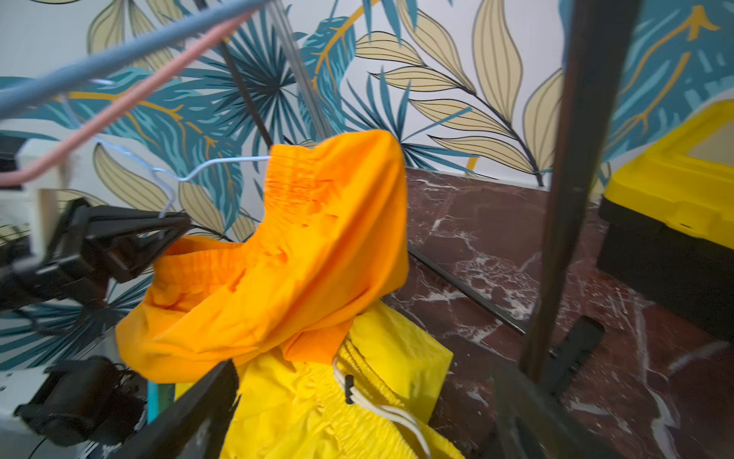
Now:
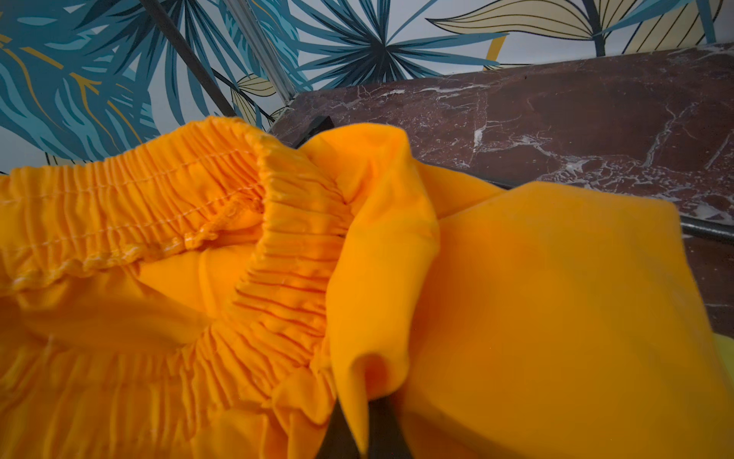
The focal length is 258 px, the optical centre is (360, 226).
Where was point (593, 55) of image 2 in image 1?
[534, 185]
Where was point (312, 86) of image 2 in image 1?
hidden
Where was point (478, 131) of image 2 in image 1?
[438, 220]
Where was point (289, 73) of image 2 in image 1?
hidden
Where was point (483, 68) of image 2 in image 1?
[464, 173]
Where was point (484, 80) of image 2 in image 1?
[458, 184]
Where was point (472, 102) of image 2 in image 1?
[444, 198]
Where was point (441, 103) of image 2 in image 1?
[424, 193]
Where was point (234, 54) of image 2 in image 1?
[300, 126]
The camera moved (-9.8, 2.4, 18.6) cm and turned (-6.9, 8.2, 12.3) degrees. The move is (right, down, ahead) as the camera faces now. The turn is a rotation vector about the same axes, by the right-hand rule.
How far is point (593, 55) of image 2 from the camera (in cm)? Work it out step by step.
Match in image 1: (534, 185)
Lens distortion: small, but non-square pixels can throw off triangulation
Depth ≈ 40.4 cm
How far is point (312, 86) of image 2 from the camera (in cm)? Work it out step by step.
Match in image 1: hidden, so can't triangulate
Depth ≈ 68.1 cm
